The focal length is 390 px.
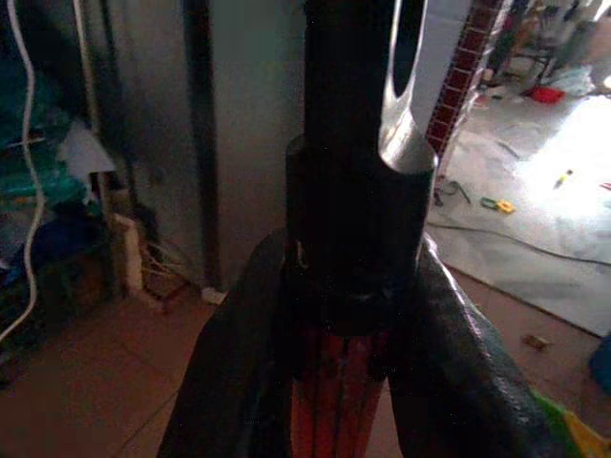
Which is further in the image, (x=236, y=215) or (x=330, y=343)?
(x=236, y=215)

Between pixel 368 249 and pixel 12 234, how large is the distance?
2.805ft

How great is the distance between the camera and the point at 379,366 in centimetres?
7.5

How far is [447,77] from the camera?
105.2 centimetres

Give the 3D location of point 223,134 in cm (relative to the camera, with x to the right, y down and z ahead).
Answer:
(-16.6, -18.2, 75.3)

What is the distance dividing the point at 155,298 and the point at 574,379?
113.4cm

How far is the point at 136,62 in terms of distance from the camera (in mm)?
738

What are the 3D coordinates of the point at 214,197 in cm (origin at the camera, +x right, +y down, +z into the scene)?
(-20.5, -6.5, 83.8)

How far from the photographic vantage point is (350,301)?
0.203 ft

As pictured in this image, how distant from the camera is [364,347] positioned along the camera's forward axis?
69 mm

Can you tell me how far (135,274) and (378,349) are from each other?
1048 millimetres

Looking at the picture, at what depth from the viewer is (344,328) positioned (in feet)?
0.21

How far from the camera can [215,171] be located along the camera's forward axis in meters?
0.80

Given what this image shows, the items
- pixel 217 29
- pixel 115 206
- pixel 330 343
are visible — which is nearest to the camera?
pixel 330 343

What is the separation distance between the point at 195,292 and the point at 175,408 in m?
1.08

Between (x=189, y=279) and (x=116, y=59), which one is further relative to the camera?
(x=189, y=279)

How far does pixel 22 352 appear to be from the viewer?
854 millimetres

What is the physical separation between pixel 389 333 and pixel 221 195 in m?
0.80

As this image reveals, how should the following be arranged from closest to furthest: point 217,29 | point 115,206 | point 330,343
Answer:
point 330,343 < point 217,29 < point 115,206

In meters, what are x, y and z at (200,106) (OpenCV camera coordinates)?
(-0.202, -0.225, 0.717)

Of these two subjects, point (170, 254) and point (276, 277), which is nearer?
point (276, 277)

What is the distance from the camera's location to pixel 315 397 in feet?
0.27
